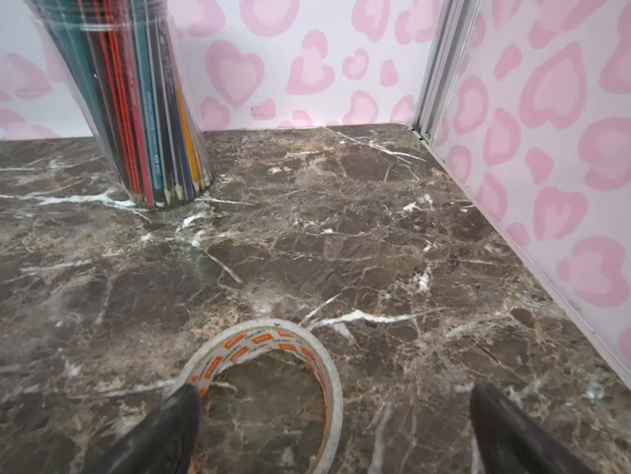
[request] Give me the difference in range between the pencil cup at 125,99 and the tape roll at 266,336, the first being farther.
Options: 0.041 meters | 0.079 meters | 0.151 meters | 0.022 meters
[reply] 0.041 meters
[request] I want to know how far the spot at pixel 385,53 is from the camera.
Options: 0.242 meters | 0.650 meters | 0.396 meters | 0.147 meters
[reply] 0.396 meters
[request] The spot at pixel 554,119 — depth?
Options: 0.150 meters | 0.499 meters | 0.274 meters
[reply] 0.274 meters
[request] Need depth of the spot at pixel 603,266 from the camera.
Options: 0.444 meters | 0.242 meters
[reply] 0.242 meters
[request] Work out how far the spot at pixel 514,117 is from the camera's viewpoint.
Options: 0.318 meters | 0.484 meters
[reply] 0.318 meters
[request] Which sits in front relative to the camera, the spot at pixel 470,75 or the spot at pixel 355,443?
Options: the spot at pixel 355,443 | the spot at pixel 470,75
[reply] the spot at pixel 355,443
[request] What's the camera depth reading for the spot at pixel 106,424?
Options: 0.111 meters | 0.158 meters
[reply] 0.158 meters
[request] How much distance lies between the tape roll at 266,336 and the pencil cup at 125,99, point to point?
Options: 0.193 meters | 0.365 meters
[reply] 0.193 meters
